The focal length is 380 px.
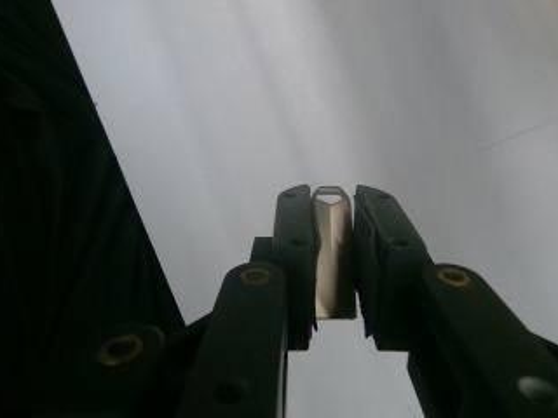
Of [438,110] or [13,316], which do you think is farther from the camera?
[13,316]

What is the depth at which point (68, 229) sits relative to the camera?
12.88 inches

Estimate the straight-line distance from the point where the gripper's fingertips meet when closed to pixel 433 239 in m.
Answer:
0.147

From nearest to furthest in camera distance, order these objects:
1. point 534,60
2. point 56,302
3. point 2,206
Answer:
1. point 534,60
2. point 2,206
3. point 56,302

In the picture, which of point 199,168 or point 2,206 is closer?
point 199,168

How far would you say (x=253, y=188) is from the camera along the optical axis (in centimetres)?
24.5

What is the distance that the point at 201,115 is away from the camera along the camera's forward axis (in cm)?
24.7

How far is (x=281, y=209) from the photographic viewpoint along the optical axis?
0.304ft

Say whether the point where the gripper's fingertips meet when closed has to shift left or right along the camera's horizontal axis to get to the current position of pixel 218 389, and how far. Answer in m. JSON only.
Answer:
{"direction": "left", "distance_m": 0.023}

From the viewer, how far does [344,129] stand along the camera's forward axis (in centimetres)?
23.8

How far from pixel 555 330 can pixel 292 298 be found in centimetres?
23.4

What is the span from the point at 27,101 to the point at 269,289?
13.72 inches

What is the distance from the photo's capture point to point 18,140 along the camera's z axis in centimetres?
31.2

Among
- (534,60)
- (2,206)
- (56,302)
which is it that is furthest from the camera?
(56,302)

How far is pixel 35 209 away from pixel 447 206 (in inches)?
12.17

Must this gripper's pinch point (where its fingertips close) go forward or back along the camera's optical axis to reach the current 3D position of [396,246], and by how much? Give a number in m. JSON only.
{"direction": "back", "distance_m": 0.038}

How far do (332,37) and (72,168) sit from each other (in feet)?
0.777

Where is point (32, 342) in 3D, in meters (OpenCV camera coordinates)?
(-0.201, 0.109, 0.322)

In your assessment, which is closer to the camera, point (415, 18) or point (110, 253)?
point (415, 18)

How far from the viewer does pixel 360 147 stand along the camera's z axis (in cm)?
23.7

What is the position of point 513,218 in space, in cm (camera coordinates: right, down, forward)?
(14.7, 0.6, 22.8)

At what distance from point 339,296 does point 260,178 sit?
16.3 centimetres

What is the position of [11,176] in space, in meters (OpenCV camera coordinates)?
(-0.205, -0.025, 0.303)

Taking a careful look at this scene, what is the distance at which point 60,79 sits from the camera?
0.335 m

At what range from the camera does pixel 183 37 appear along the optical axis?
247 millimetres

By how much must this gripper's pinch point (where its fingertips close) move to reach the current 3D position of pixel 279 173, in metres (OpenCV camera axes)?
(-0.015, -0.029, 0.132)

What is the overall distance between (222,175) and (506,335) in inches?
8.27
